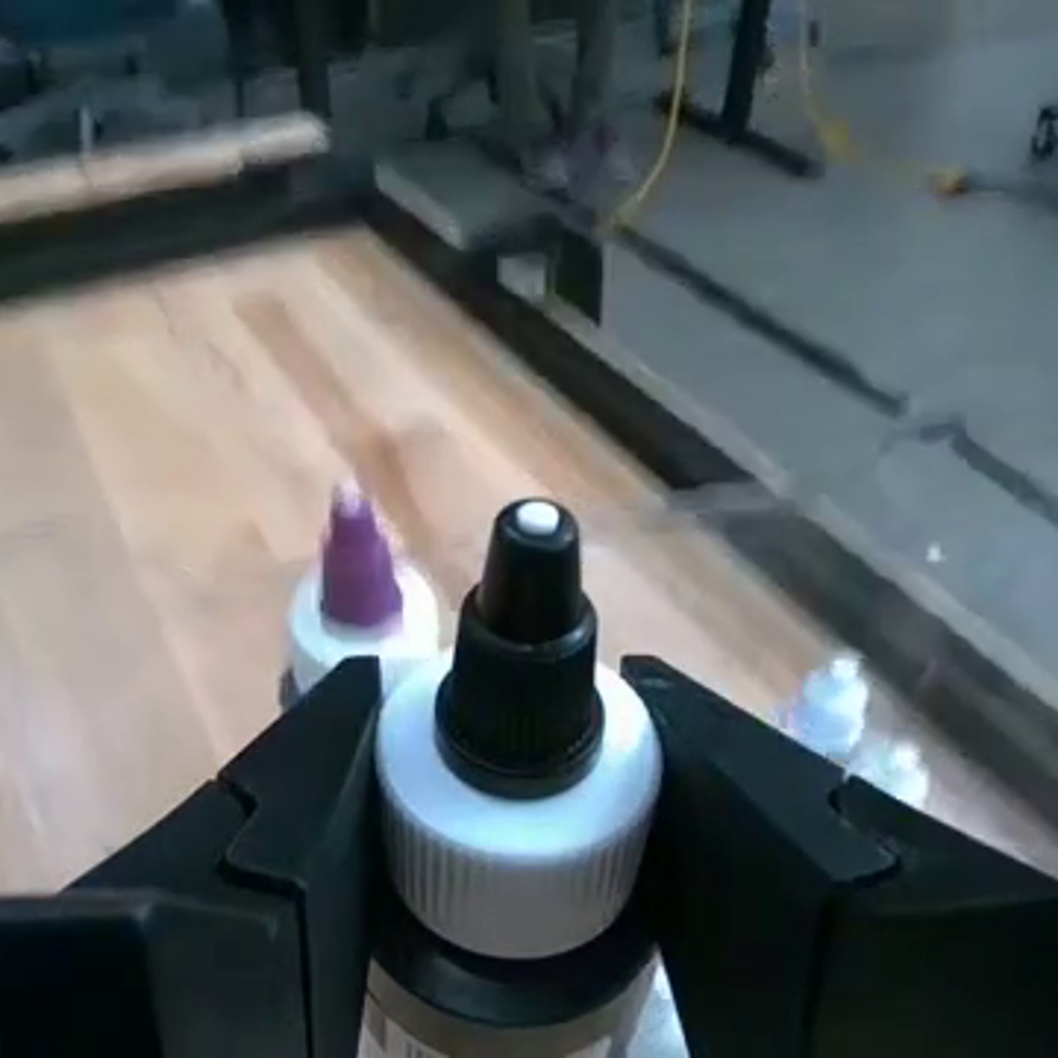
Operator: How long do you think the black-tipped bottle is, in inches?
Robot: 1.0
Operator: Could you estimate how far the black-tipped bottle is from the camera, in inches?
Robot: 3.2
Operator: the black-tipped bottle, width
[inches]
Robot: 0.5
